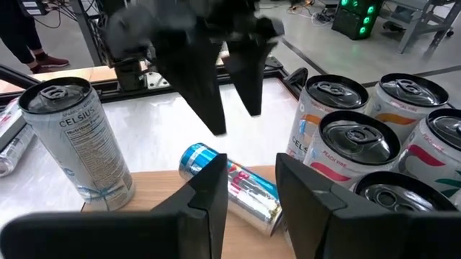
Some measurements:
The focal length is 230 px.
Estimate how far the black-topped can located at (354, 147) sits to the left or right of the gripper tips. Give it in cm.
right 7.4
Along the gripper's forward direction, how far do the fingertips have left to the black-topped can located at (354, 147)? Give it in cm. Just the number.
4.6
